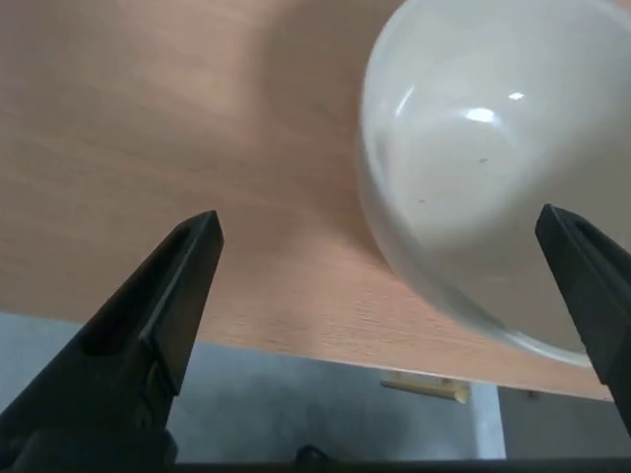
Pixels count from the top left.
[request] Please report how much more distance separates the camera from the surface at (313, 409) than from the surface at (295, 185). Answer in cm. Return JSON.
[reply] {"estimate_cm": 70.9}
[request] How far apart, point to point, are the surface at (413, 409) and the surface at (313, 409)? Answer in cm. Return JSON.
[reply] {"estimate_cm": 22.2}
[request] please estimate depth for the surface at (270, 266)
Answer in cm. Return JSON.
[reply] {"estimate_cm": 15.7}
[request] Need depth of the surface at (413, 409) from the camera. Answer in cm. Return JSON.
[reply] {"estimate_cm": 91.8}
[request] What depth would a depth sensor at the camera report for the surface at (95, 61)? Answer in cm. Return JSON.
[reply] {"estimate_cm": 16.5}
